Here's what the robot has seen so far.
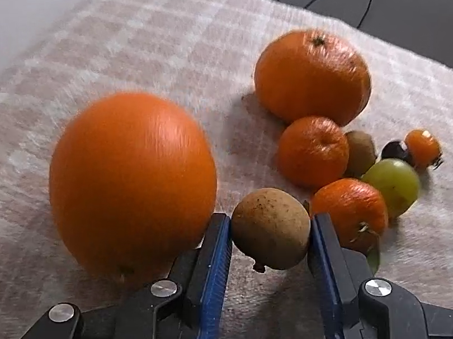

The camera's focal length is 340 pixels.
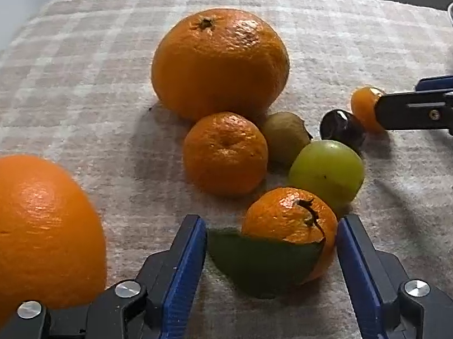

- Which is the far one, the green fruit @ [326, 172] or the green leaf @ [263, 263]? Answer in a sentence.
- Comparing how far the green fruit @ [326, 172] and the green leaf @ [263, 263] are from the camera, the farther is the green fruit.
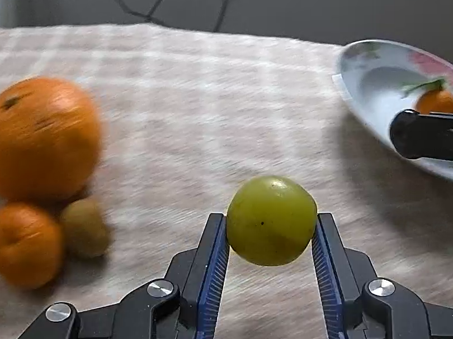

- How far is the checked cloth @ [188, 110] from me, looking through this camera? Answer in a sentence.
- The camera sees the checked cloth @ [188, 110] at a depth of 227 mm.
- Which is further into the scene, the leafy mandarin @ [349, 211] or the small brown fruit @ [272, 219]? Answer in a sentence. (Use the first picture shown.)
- Between the leafy mandarin @ [349, 211] and the small brown fruit @ [272, 219], the more distant from the lens is the leafy mandarin.
